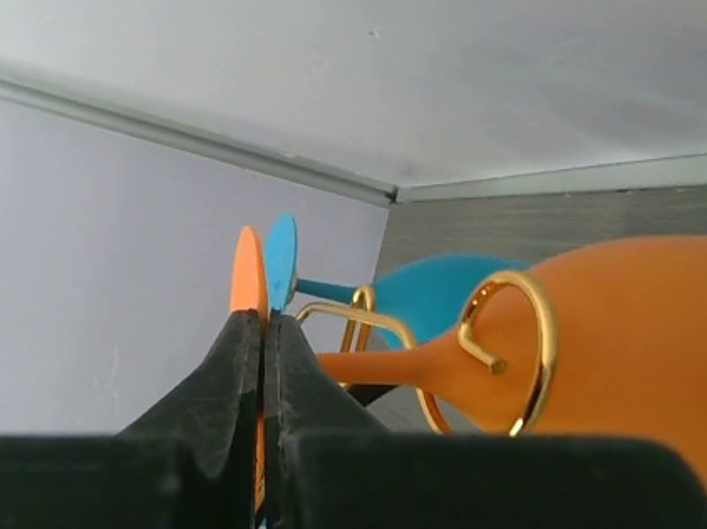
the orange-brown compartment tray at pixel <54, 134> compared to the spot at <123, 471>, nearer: Not in the image.
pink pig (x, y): Not in frame.
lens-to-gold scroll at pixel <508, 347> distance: 19 cm.
